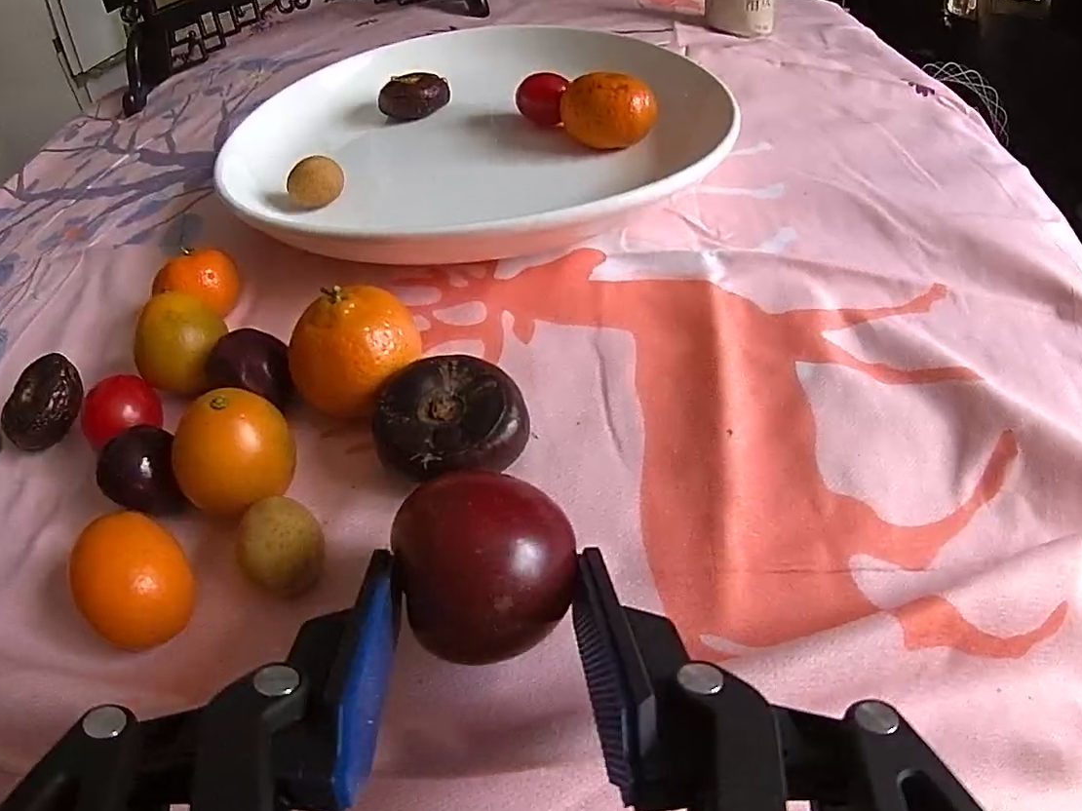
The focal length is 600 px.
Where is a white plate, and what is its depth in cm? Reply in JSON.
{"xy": [458, 185], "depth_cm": 25.8}
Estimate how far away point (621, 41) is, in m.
0.306
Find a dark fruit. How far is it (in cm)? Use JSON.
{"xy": [485, 551], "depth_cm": 10.6}
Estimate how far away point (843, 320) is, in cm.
18.6
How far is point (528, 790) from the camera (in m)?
0.107
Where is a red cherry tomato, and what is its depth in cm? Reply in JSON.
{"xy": [122, 401], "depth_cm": 16.9}
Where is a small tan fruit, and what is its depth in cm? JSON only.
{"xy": [317, 181], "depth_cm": 23.9}
